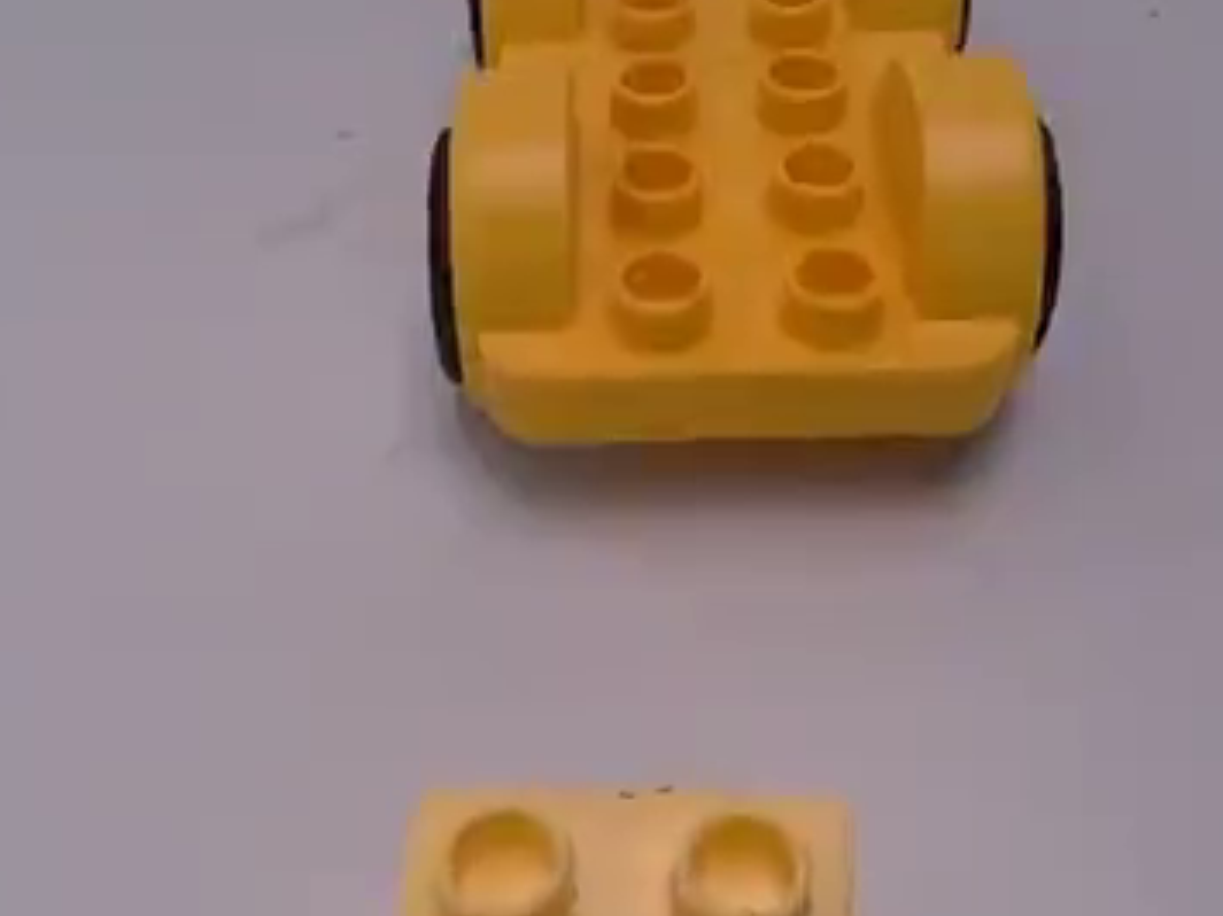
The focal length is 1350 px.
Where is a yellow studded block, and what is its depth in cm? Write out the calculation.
Position in the image: (742, 208)
Edges: (454, 145), (1039, 126)
Size in pixels = √((1039 − 454)² + (145 − 126)²) = 585 px
Physical size ≈ 5.4 cm
Distance from the camera = focal length × physical size / size in pixels = 1350 × 5.4 / 585 = 12.5 cm
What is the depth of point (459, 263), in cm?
12.5
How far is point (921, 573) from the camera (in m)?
0.134
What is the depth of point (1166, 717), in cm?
12.4
